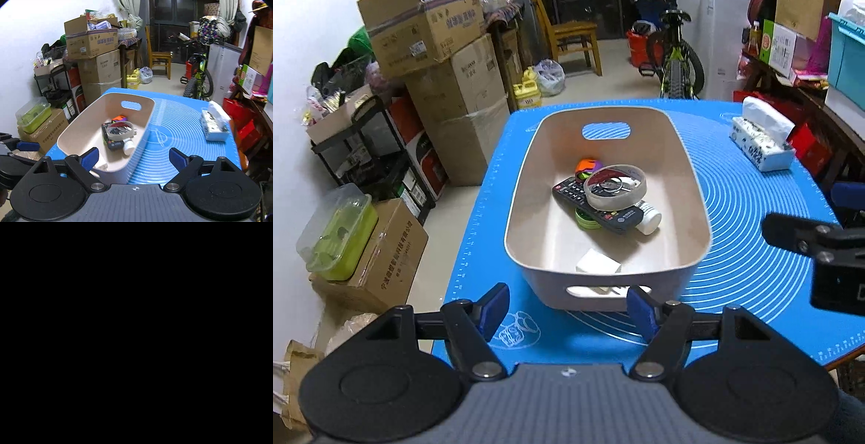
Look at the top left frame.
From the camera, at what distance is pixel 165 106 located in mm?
612

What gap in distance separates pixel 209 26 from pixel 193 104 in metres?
1.829

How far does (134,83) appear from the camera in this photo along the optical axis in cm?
169.0

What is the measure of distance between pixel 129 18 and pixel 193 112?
182.8cm

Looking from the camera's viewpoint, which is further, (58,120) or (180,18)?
(180,18)

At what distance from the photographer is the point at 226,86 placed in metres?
1.238

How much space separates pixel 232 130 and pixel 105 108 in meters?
0.747

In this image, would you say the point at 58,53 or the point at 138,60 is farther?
the point at 138,60

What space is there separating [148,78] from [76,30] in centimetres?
135.0

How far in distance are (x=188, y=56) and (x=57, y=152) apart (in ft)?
11.129

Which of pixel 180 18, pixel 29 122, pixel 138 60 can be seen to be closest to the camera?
pixel 29 122

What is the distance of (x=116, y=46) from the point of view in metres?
1.182

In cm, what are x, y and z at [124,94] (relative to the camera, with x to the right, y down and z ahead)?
(-4.3, -9.7, 46.8)

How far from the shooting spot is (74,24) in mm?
717

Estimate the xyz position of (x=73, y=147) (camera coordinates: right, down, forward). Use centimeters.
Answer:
(-19.0, 8.1, 34.9)

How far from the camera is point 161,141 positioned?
0.437 meters

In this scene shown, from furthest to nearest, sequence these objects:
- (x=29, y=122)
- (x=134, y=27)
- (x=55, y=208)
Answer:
(x=134, y=27)
(x=29, y=122)
(x=55, y=208)

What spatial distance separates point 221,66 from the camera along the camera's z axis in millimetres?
1166

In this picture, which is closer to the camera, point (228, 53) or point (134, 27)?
point (228, 53)

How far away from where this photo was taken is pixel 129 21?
1513mm

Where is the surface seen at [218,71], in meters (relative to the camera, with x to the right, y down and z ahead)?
(1.025, -0.603, 1.253)

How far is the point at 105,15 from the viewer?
53.30 inches

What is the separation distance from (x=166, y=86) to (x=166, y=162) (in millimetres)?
1722
